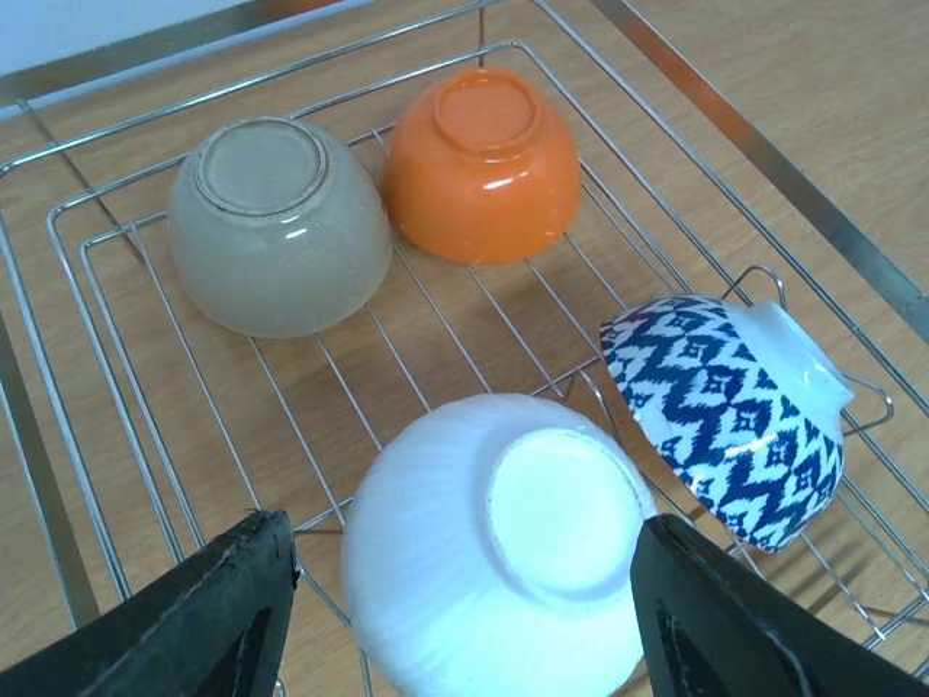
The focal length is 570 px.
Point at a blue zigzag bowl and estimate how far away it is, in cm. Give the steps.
Pixel: (727, 385)
Endpoints: (654, 302), (826, 503)
Span in pixels = √((826 - 654)² + (503 - 302)²) = 265 px
Real span ≈ 9.6 cm
Distance = focal length × real span / span in pixels = 570 × 9.6 / 265 = 20.6 cm
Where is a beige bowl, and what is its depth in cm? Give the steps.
Pixel: (282, 246)
Endpoints: (238, 123), (313, 332)
Span in pixels = √((313 - 238)² + (332 - 123)²) = 222 px
Real span ≈ 10.4 cm
Distance = focal length × real span / span in pixels = 570 × 10.4 / 222 = 26.7 cm
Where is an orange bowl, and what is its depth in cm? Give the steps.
Pixel: (482, 170)
Endpoints: (481, 68), (481, 263)
Span in pixels = 263 - 68 = 195 px
Real span ≈ 10.1 cm
Distance = focal length × real span / span in pixels = 570 × 10.1 / 195 = 29.5 cm
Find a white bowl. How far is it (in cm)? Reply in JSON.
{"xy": [495, 523], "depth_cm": 16.4}
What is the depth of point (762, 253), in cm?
36.1
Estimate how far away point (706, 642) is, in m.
0.069
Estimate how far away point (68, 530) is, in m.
0.265
